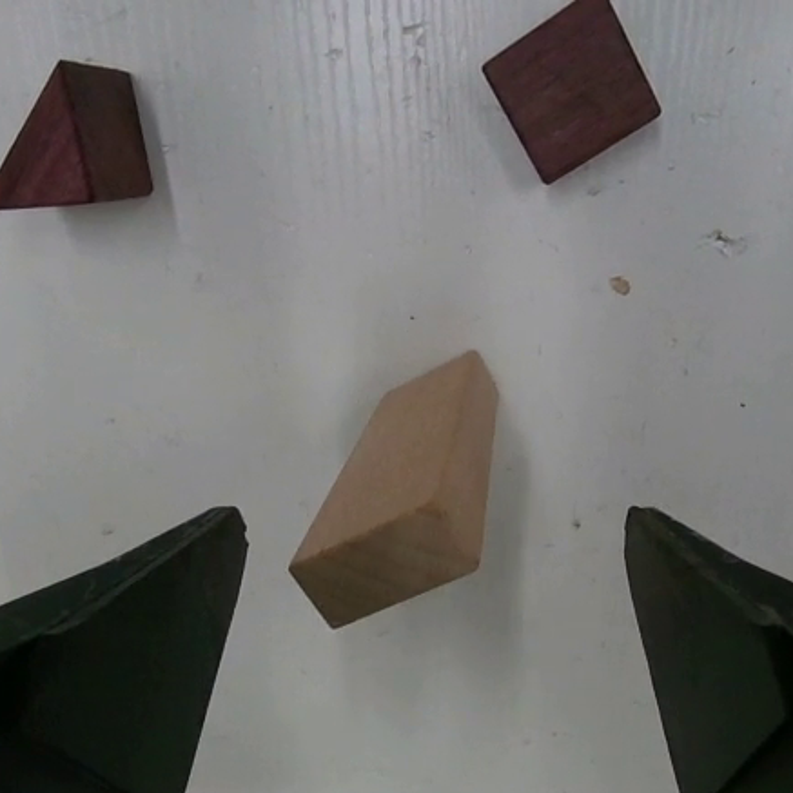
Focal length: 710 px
(1) Which way could the dark cube at [570, 88] slide in the image and risk hitting the dark reddish wedge, left or right?
[A] left
[B] right
Solution: [A]
(2) If the image were wrongly displayed as its mirror image, which way would one look from the dark reddish wedge to find the slim tan block at [400, 492], left or right?
[A] left
[B] right
Solution: [A]
(3) Which way would you flick the slim tan block at [400, 492], left or right from the camera's view, to shrink its gap to the dark cube at [570, 88]?
[A] left
[B] right
Solution: [B]
(4) Does a band rising from the image's bottom edge touch the slim tan block at [400, 492] before it touches the dark reddish wedge?
[A] yes
[B] no
Solution: [A]
(5) Measuring distance in pixels from the image's bottom edge, which of the slim tan block at [400, 492] or the dark cube at [570, 88] is farther?
[A] the dark cube
[B] the slim tan block
Solution: [A]
